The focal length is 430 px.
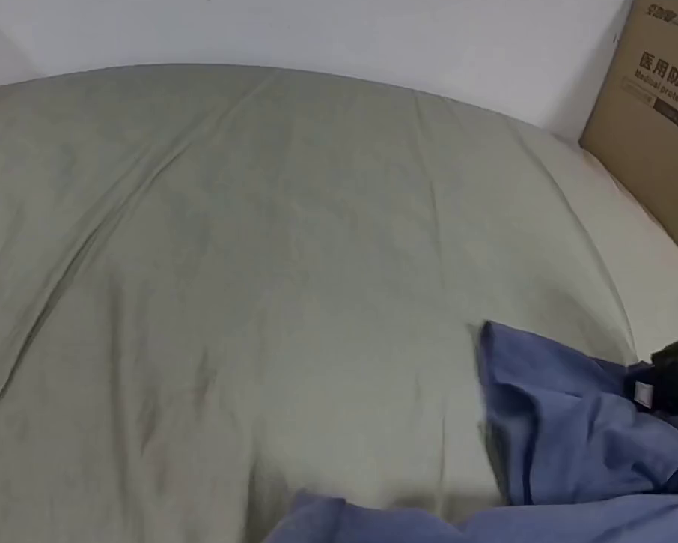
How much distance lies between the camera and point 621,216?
0.64m

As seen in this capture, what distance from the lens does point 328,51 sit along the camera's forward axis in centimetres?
83.8

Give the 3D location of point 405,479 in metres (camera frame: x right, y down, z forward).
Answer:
(0.037, 0.104, 0.198)

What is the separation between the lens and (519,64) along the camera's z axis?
0.89 m

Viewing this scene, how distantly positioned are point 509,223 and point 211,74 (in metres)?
0.58

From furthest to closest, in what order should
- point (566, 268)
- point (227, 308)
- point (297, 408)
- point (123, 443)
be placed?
1. point (566, 268)
2. point (227, 308)
3. point (297, 408)
4. point (123, 443)

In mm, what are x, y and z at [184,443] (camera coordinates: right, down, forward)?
(-76, 82, 186)

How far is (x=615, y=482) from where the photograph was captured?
209mm

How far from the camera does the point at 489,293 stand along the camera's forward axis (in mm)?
343

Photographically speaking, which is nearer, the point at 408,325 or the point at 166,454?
the point at 166,454

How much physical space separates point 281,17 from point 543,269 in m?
0.70

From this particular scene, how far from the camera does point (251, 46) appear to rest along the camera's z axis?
0.81m

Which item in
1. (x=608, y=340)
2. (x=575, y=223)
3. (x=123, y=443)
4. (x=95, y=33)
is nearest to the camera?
(x=123, y=443)

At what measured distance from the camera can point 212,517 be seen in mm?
161

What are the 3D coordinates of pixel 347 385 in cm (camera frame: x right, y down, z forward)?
(0.6, 6.4, 23.7)

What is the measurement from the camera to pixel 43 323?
22.5 centimetres

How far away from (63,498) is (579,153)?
109.7 cm

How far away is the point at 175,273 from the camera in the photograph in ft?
0.93

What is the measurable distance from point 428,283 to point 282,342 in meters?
0.14

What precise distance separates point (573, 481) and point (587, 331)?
0.569 feet

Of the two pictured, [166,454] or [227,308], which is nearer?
[166,454]

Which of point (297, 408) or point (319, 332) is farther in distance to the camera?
point (319, 332)

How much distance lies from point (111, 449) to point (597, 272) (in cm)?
49.2
